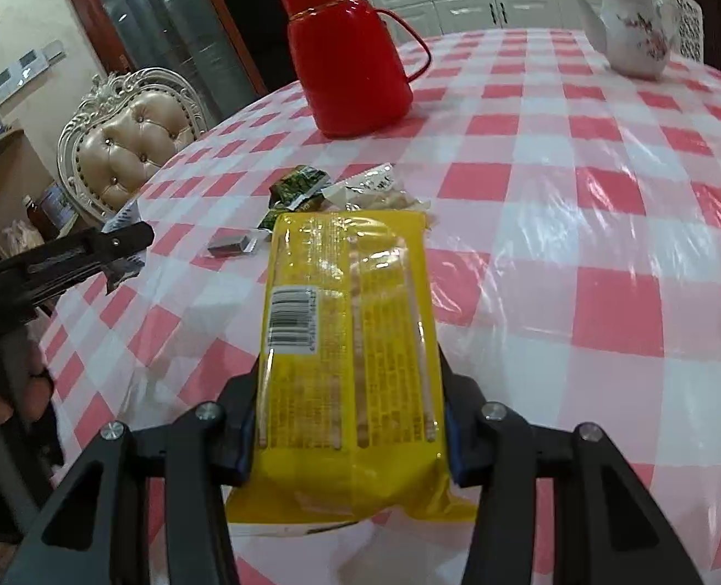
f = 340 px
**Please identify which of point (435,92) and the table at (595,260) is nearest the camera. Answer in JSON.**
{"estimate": "table at (595,260)"}

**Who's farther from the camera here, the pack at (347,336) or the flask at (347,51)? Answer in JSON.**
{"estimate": "flask"}

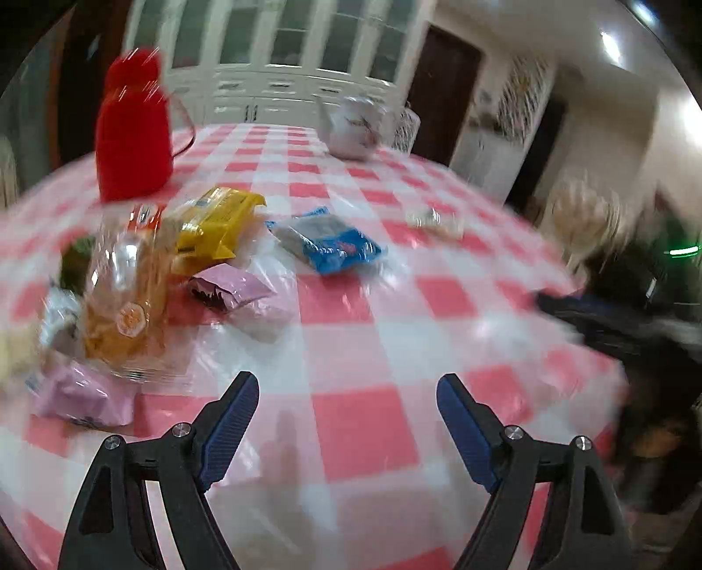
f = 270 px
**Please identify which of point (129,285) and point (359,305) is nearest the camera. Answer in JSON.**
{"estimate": "point (129,285)"}

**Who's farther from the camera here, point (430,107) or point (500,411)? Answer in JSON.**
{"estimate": "point (430,107)"}

